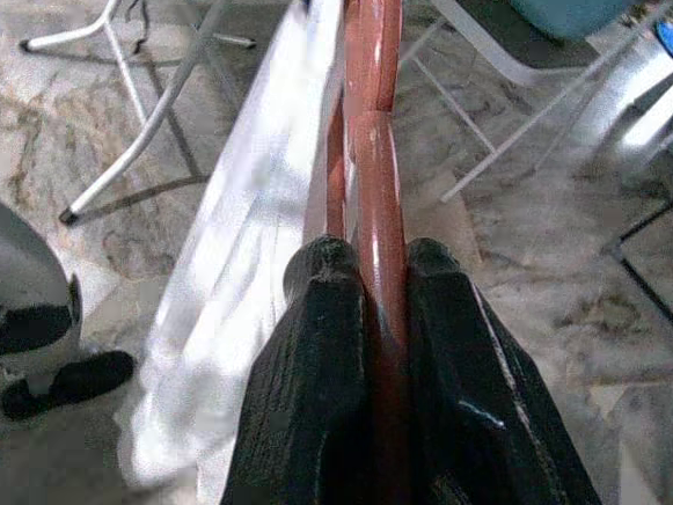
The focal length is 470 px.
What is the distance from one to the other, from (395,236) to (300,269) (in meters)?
0.02

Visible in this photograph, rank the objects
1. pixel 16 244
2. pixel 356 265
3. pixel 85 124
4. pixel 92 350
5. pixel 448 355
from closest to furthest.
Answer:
pixel 448 355
pixel 356 265
pixel 16 244
pixel 92 350
pixel 85 124

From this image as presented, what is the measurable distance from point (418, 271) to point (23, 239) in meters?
0.47

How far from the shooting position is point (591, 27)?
0.94m

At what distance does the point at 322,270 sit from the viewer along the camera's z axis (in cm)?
7.7

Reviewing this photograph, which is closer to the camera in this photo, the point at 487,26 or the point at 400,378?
the point at 400,378

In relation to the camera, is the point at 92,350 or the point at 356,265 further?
the point at 92,350

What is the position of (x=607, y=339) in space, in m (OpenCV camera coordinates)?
(0.630, 0.203, 1.076)

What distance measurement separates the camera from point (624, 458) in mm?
923

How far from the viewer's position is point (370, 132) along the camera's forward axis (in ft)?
0.29

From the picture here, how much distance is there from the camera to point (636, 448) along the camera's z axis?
940 millimetres

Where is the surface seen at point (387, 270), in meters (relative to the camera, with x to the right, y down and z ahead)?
(0.008, 0.003, 0.076)

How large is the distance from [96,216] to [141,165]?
0.498 ft

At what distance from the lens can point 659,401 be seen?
1.02m

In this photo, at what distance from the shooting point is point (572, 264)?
46.35 inches

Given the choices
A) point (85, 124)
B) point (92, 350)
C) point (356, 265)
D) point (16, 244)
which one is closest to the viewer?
point (356, 265)

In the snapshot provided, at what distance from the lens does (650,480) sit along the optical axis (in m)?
0.91

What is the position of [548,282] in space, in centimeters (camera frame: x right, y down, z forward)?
(51.4, 7.2, 112.4)

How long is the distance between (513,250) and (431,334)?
1.16 m

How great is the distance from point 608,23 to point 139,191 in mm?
1043

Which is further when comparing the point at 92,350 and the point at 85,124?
the point at 85,124

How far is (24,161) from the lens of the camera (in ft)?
3.18

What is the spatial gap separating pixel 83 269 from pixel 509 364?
95.7 centimetres
